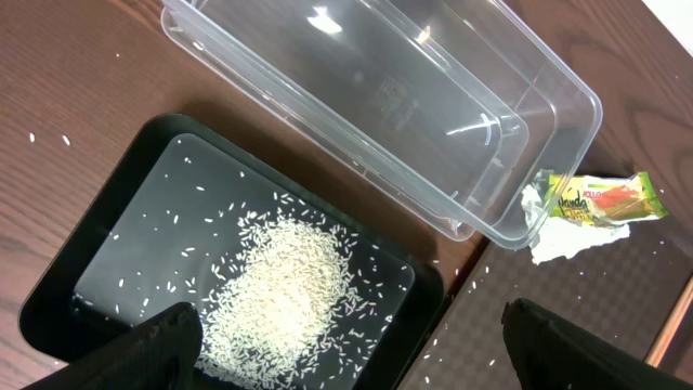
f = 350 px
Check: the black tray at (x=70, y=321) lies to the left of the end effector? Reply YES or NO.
YES
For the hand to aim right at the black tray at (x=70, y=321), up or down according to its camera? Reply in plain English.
Down.
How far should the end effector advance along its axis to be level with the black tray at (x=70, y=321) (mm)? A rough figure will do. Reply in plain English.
That'd be 124 millimeters.
